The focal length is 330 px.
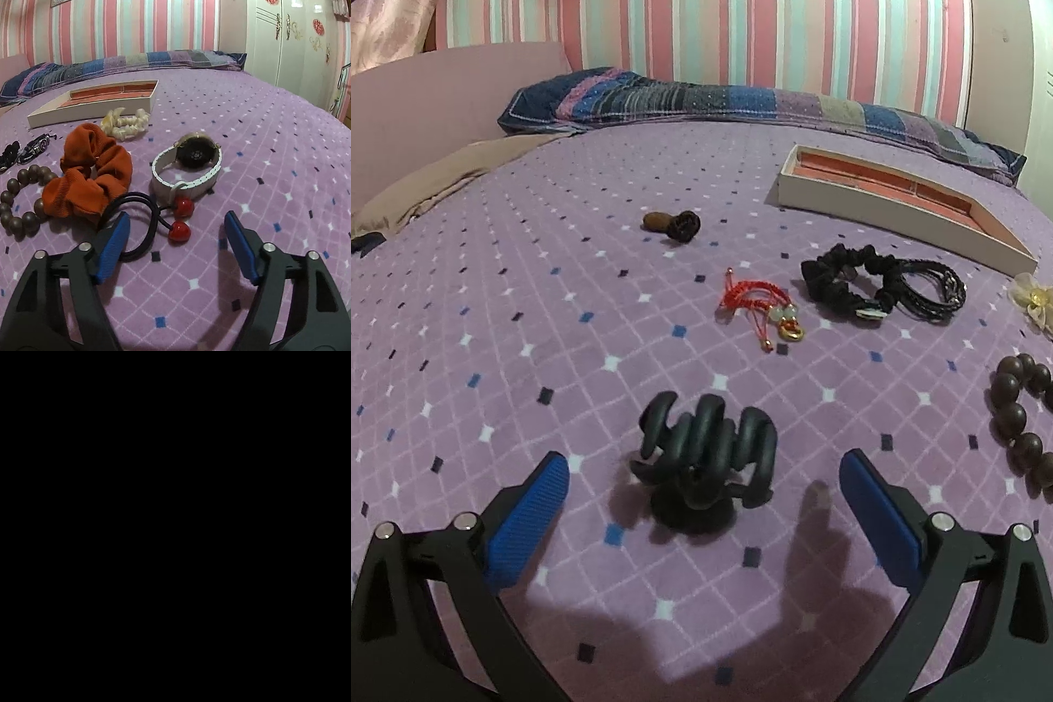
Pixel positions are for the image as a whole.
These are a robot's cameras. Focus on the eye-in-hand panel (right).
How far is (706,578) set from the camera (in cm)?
10.1

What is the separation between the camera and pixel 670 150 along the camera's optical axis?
569 mm

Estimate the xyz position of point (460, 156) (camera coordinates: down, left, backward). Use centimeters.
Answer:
(-58.2, 71.4, -66.4)

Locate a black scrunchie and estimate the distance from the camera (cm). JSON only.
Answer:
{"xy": [842, 288], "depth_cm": 18.4}

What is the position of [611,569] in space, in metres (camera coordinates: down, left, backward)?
(0.082, 0.034, -0.102)

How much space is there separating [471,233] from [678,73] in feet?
5.560

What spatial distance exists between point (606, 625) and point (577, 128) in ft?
4.609

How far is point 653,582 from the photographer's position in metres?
0.100

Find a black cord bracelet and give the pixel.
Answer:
(934, 287)

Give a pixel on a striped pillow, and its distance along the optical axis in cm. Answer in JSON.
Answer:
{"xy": [702, 103], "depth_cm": 94.1}

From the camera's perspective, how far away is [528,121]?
997 millimetres

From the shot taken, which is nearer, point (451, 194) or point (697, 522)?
point (697, 522)

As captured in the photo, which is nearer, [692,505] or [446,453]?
[692,505]

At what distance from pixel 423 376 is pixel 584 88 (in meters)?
1.477

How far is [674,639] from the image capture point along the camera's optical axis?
0.085 m

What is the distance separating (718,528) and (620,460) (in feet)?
0.160

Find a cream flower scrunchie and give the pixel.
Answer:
[1042,308]

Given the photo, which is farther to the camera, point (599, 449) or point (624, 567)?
point (599, 449)

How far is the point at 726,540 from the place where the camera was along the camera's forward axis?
0.366 feet

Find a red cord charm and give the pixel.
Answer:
(762, 308)

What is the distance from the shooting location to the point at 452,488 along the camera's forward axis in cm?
11.4

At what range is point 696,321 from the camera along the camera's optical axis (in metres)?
0.182
